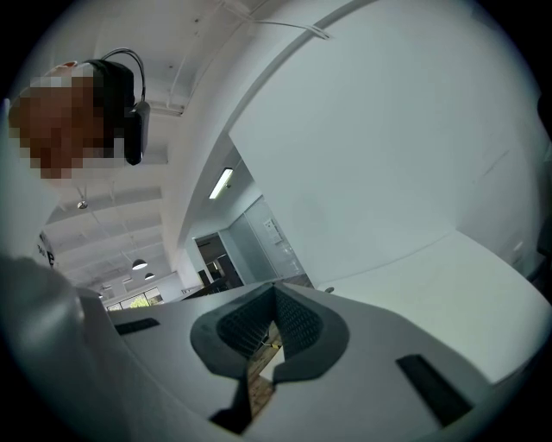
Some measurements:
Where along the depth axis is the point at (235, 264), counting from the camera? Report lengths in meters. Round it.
Roughly 4.51 m from the viewpoint.
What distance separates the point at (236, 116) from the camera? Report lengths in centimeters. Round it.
Close to 90 cm.
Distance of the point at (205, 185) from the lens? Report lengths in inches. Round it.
I'd say 61 in.
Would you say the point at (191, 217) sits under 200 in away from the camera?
Yes.
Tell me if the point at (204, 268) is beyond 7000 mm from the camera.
No.
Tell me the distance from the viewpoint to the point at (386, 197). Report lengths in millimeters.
I'd estimate 497 mm.
